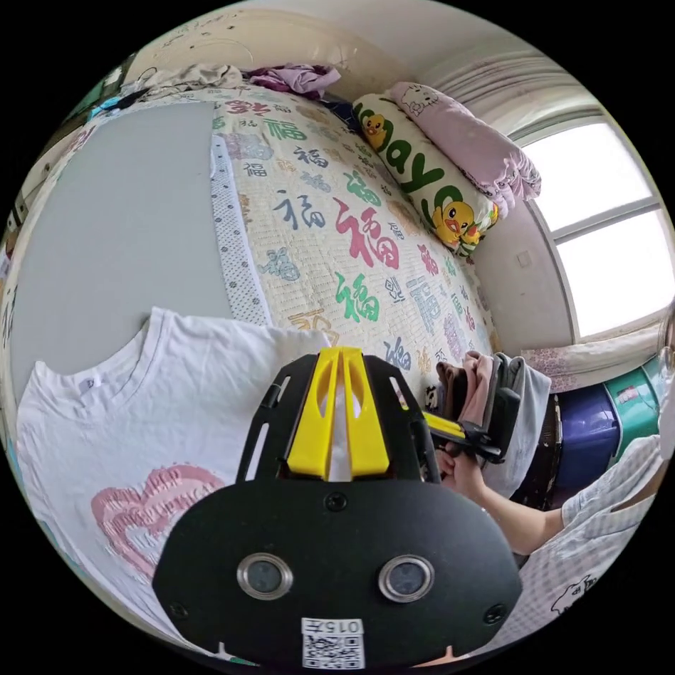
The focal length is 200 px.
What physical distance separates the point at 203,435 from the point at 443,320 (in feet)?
2.411

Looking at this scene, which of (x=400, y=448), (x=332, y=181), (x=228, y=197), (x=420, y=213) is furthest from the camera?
(x=420, y=213)

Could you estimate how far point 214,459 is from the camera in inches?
7.75

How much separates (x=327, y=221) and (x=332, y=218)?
0.027 meters

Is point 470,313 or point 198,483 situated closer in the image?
point 198,483

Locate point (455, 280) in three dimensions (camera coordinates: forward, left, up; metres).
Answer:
(0.875, -0.586, 0.291)

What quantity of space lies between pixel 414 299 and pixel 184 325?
0.559 meters

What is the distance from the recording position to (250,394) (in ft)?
0.807

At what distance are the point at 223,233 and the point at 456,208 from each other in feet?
2.832

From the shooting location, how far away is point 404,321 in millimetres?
501

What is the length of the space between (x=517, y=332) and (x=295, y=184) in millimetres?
1564

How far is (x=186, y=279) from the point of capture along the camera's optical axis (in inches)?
9.32

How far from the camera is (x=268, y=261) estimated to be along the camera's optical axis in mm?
330

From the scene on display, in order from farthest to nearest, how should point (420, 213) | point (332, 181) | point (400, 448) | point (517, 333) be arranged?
point (517, 333), point (420, 213), point (332, 181), point (400, 448)

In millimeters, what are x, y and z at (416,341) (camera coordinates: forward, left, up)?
(511, -211, -9)

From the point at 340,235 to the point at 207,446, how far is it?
1.612ft

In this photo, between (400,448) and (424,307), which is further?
(424,307)

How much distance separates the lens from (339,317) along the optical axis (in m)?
0.385

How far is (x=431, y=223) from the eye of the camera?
0.819 metres

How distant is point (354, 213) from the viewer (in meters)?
0.513

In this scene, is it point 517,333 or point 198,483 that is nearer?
point 198,483

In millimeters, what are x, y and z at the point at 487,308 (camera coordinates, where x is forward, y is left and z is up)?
(1159, -1048, 211)

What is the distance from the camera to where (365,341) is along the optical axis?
40.7 centimetres
